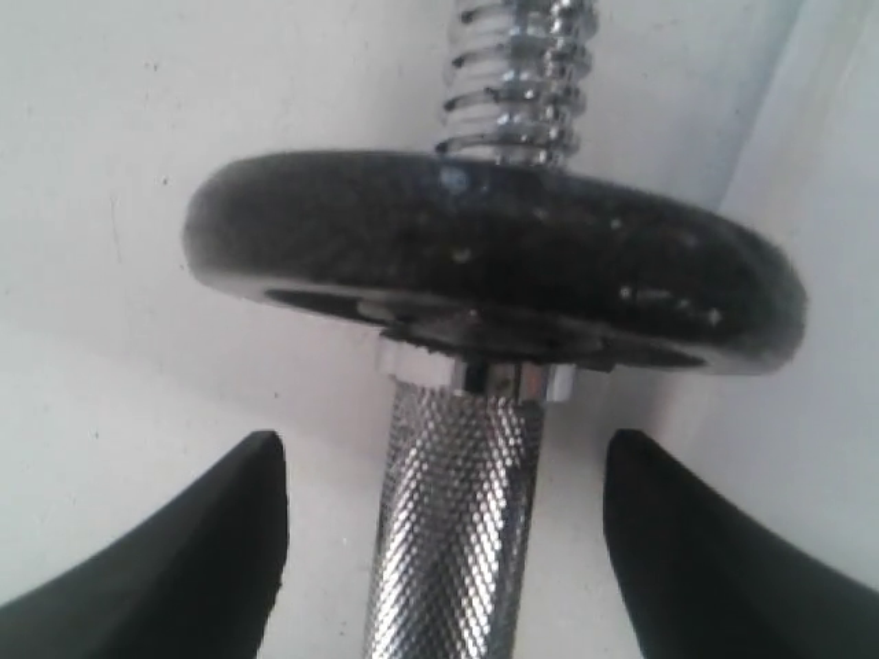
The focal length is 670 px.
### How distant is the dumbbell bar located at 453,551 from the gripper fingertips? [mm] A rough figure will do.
20

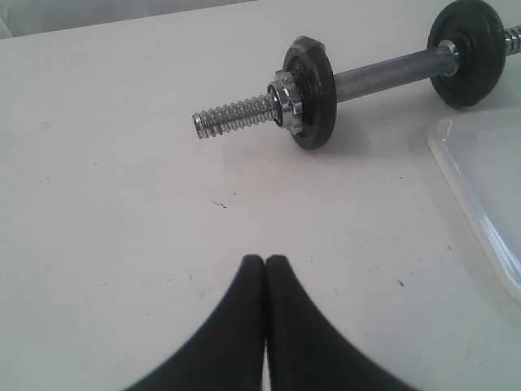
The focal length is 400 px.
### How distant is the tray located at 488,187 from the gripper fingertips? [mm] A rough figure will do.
252

